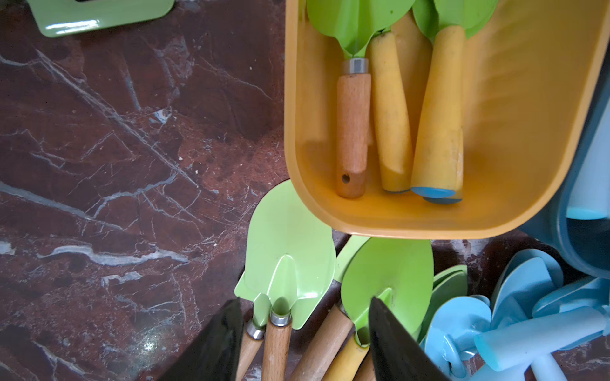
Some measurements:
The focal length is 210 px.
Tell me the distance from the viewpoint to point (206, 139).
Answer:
6.8 inches
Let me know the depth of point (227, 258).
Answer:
7.7 inches
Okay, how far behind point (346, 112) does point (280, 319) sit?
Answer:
1.5 inches
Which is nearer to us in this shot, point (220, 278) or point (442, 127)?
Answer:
Point (442, 127)
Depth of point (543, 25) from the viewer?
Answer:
5.3 inches
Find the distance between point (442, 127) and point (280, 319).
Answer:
7.2 inches
